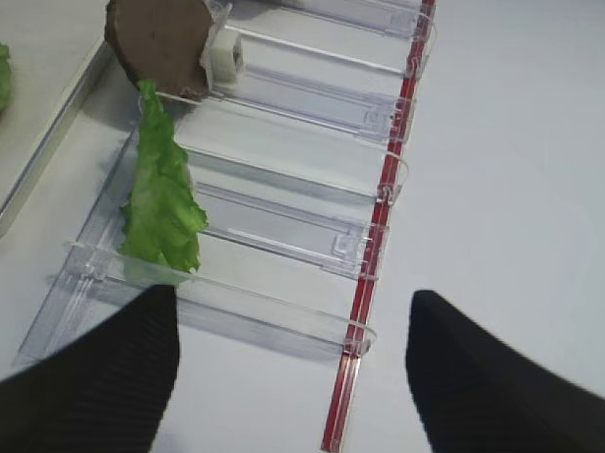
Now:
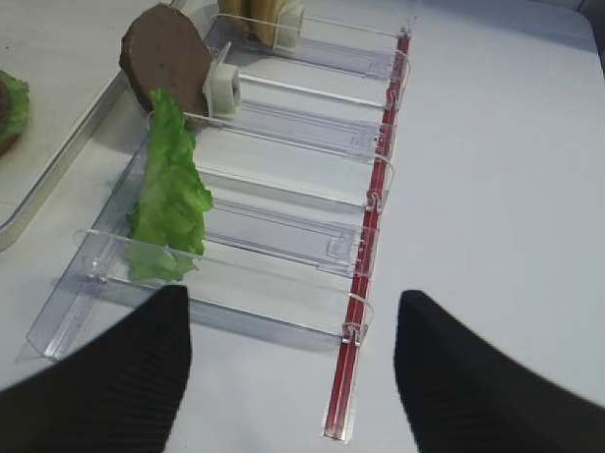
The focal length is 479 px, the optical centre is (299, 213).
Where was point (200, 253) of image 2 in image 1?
[196, 266]
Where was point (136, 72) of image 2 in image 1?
[123, 48]
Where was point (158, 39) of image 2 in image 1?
[148, 5]
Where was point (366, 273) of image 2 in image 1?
[372, 276]
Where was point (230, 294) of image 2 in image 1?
[229, 295]
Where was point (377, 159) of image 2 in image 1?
[392, 140]
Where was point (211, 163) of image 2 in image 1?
[210, 143]
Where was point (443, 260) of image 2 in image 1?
[454, 261]
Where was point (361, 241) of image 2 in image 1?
[369, 239]
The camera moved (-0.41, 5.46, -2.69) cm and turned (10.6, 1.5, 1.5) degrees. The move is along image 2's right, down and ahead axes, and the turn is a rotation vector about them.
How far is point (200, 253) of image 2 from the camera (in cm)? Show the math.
Match in image 1: (196, 266)
Lens distortion: small
With the camera's turn undone = (196, 266) rotated by (-10.6, -1.5, -1.5) degrees = (181, 362)
Parallax in y = 362 - 253 = 109 px
Pixels from centre = 362 - 213 = 149 px
Depth = (focal length * move down - pixels from centre * move ahead) / parallax = (479 * 5.46 - 149 * (-2.69)) / 109 = (2615.34 - (-400.81)) / 109 = 3016.15 / 109 = 27.7 cm
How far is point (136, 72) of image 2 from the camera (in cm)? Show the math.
Match in image 1: (123, 48)
Lens distortion: small
With the camera's turn undone = (123, 48) rotated by (-10.6, -1.5, -1.5) degrees = (114, 146)
Parallax in y = 146 - 72 = 74 px
Pixels from centre = 146 - 213 = -67 px
Depth = (focal length * move down - pixels from centre * move ahead) / parallax = (479 * 5.46 - (-67) * (-2.69)) / 74 = (2615.34 - 180.23) / 74 = 2435.11 / 74 = 32.9 cm
